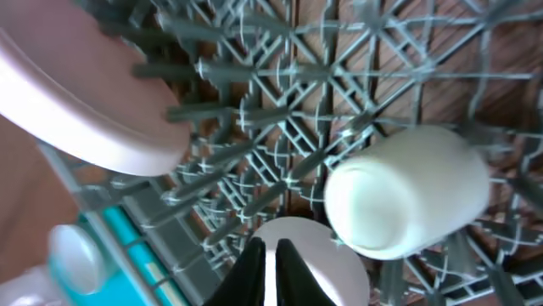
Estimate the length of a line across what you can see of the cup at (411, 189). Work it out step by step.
Actual span: about 10.9 cm
Opposite edges: (334, 229), (480, 155)
Span in pixels = sqrt((480 - 334)^2 + (229 - 155)^2) = 164 px
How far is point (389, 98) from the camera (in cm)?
23.0
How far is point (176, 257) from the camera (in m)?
0.325
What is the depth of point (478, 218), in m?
0.222
